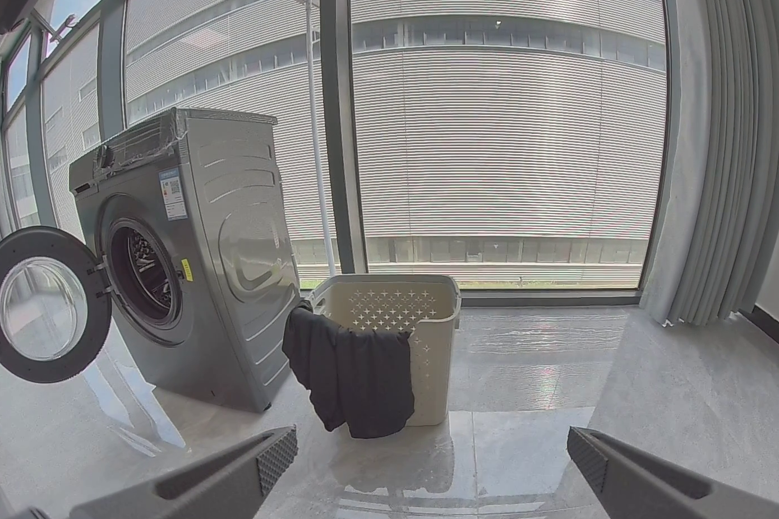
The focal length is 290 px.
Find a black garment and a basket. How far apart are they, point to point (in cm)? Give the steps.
Black garment: pixel (354, 372), depth ≈ 60.9 cm
Basket: pixel (392, 303), depth ≈ 84.9 cm
Offset across the image ≈ 14.7 cm
Depth offset = 84.9 − 60.9 = 24.0 cm
Total distance = √(offset across the image² + depth offset²) = √(14.7² + 24.0²) = 28.1 cm
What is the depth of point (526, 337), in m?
1.112
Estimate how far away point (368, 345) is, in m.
0.595
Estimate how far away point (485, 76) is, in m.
1.015
